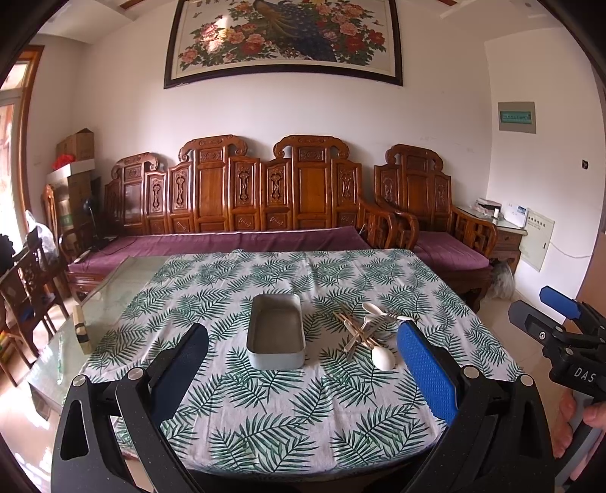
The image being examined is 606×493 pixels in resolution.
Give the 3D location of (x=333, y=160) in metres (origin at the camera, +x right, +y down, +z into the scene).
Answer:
(0.211, -0.666, 1.494)

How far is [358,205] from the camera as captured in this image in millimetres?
1571

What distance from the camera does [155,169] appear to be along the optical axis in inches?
55.65

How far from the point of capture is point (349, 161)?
150.3cm

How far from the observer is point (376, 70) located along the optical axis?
1236 mm

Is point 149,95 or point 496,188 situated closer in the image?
point 149,95

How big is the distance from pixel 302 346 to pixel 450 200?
1749 mm

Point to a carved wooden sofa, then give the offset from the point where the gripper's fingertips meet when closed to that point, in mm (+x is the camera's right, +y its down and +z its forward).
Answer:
(242,212), offset (-412, -346, 1404)

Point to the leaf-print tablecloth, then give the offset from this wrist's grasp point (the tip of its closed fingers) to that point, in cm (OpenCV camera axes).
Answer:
[288, 424], offset (-2.5, 25.5, 20.0)

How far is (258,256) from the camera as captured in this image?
0.93 metres

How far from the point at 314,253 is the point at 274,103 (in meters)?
1.15

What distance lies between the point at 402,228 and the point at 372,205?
0.793 feet

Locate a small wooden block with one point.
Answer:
(81, 328)

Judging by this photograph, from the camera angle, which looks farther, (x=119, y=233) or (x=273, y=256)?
(x=119, y=233)

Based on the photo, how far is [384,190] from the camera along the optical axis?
1565mm

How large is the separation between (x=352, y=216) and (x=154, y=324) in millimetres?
1386

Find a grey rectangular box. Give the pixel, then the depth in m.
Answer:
(276,331), 0.552 m

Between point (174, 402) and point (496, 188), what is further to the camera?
point (496, 188)

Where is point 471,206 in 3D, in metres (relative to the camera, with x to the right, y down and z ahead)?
(1.558, -0.480, 1.699)

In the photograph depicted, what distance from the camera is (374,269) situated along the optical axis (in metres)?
0.85

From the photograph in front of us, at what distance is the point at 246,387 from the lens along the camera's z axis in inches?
15.70
